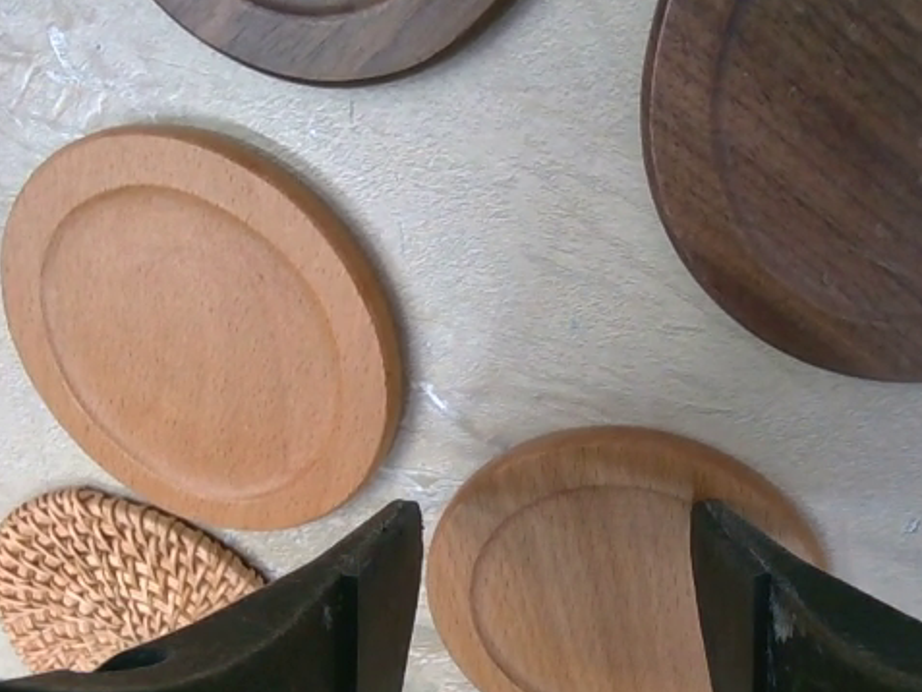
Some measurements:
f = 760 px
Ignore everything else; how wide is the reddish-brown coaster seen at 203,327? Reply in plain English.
88 millimetres, roughly.
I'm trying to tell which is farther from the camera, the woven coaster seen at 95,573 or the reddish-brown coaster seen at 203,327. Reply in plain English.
It's the woven coaster.
